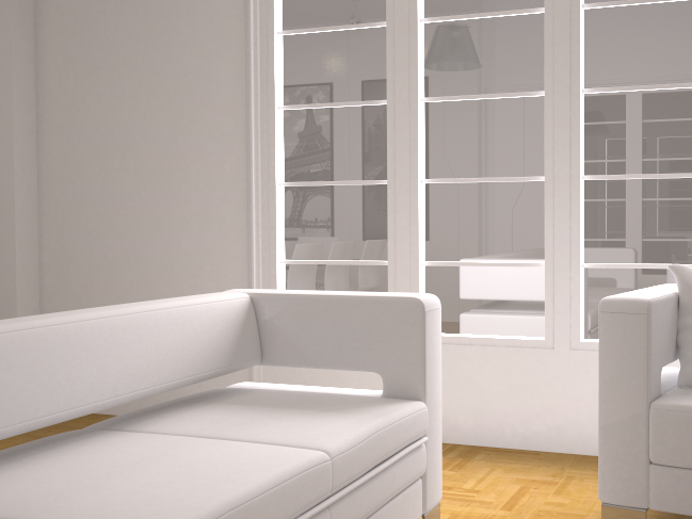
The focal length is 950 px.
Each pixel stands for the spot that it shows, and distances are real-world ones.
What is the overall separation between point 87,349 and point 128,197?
116 inches

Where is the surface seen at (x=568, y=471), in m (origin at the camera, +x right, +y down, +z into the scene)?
(0.97, 0.93, 4.10)

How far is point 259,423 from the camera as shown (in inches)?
107

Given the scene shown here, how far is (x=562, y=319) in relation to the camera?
14.4 ft

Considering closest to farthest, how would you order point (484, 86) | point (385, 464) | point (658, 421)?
point (385, 464), point (658, 421), point (484, 86)

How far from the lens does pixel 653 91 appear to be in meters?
4.23

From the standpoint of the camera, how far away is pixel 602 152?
4.33 metres

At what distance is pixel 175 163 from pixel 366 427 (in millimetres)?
2928

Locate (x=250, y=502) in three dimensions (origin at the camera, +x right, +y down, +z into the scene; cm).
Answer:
(-21, 53, 206)

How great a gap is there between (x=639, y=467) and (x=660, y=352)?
398mm

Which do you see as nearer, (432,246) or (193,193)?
(432,246)

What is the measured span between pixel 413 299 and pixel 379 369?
27 centimetres

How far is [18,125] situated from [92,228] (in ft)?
2.38

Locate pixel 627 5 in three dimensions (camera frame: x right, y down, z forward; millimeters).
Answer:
(1290, -1163, 4262)

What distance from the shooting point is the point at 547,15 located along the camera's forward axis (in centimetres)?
437

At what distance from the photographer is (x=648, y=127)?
4.24 meters

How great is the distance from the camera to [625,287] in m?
4.32

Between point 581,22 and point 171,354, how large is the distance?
2.58 meters

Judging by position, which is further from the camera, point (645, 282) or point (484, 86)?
point (484, 86)

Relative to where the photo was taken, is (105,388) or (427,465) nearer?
(105,388)

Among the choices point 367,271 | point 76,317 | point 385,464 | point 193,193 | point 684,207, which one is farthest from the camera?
point 193,193

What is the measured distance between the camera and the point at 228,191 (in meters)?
5.12

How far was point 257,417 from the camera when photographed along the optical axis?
111 inches
